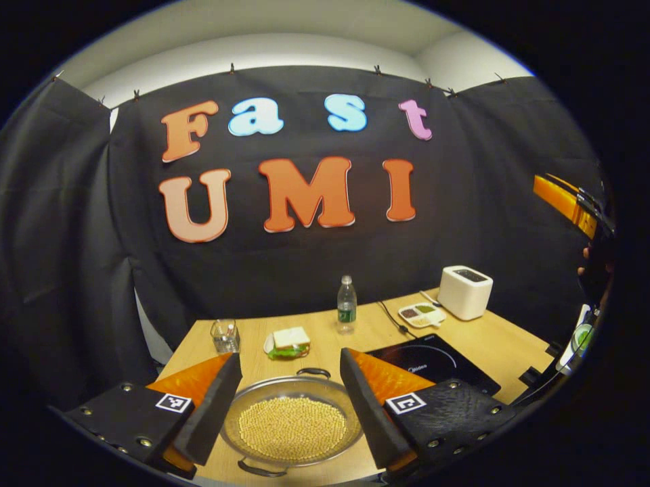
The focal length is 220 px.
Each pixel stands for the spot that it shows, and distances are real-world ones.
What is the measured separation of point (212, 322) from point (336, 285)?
536mm

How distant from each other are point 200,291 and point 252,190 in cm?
53.2

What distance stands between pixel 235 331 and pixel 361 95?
1.160m

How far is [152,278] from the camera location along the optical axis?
70.5cm

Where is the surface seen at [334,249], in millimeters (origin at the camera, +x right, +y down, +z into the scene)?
(40, 26, 864)

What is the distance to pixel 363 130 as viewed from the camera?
2.511ft

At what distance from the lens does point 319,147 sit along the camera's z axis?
2.484 ft

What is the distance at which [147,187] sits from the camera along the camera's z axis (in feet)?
2.116

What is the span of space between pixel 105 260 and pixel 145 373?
0.562 metres

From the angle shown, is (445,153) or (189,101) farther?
(445,153)

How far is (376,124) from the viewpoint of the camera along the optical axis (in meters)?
0.785

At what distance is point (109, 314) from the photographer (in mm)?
452

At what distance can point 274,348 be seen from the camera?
1.589ft

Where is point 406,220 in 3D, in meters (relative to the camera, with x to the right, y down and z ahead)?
(0.352, -0.109, 0.879)

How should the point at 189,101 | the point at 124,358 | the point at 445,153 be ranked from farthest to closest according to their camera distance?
the point at 445,153 → the point at 189,101 → the point at 124,358

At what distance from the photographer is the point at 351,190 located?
2.657 feet

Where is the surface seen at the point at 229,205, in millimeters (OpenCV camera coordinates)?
(-355, -164, 743)

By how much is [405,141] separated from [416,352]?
0.870m

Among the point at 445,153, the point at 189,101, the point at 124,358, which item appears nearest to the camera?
the point at 124,358

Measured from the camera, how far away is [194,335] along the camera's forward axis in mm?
553

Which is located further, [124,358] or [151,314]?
[151,314]

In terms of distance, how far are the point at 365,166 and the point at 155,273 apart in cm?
102.3

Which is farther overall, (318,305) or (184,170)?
(318,305)
